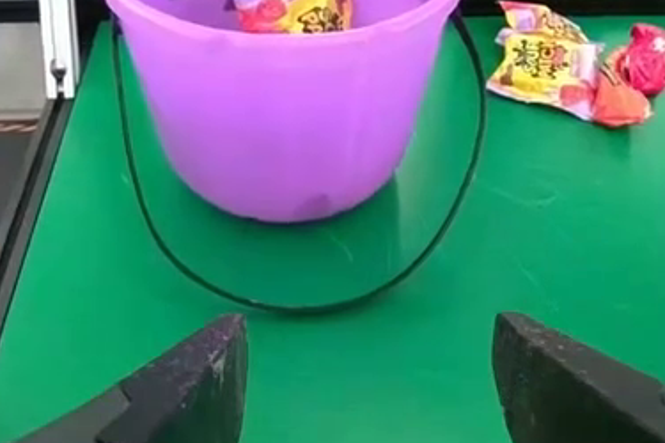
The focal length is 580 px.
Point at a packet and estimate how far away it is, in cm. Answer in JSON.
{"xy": [300, 0], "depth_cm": 34.2}
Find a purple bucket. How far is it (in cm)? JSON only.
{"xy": [284, 108], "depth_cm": 24.5}
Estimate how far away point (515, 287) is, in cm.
31.5
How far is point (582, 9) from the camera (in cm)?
50.4
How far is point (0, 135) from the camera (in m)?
1.606
